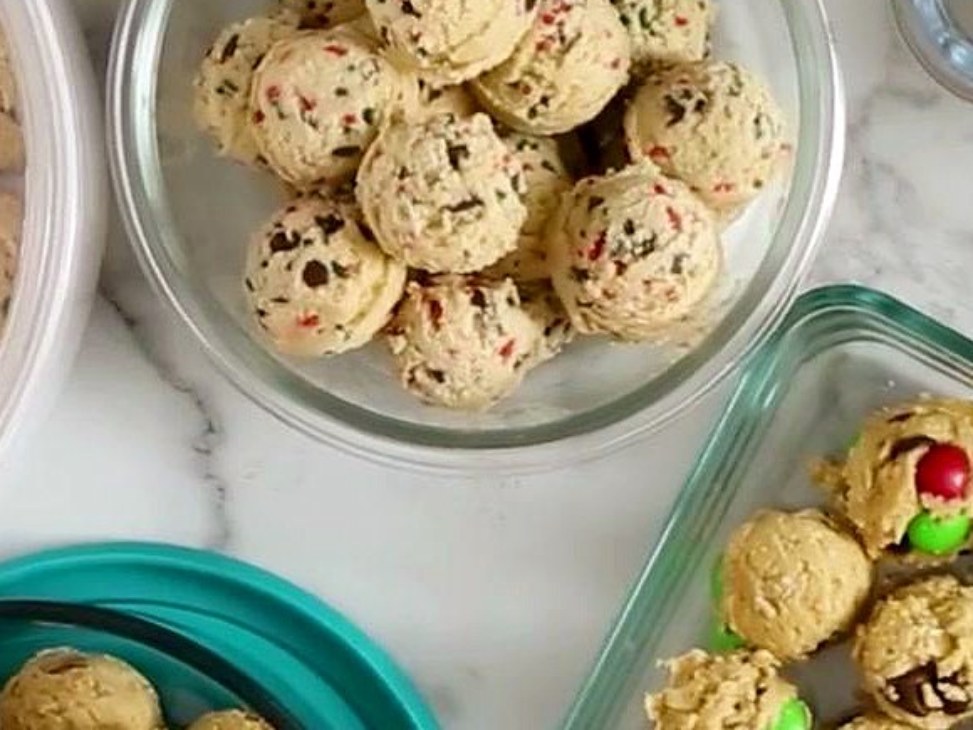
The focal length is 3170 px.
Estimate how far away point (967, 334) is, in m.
0.792
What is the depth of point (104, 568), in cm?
79.7
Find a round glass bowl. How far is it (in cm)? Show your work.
Location: (235, 198)
Edges: (114, 49), (837, 153)
Size in pixels = √((837 - 114)² + (153 - 49)²) = 730 px
True size ≈ 17.8 cm
Depth = focal length × true size / size in pixels = 3170 × 17.8 / 730 = 77.3 cm
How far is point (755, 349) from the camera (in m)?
0.770
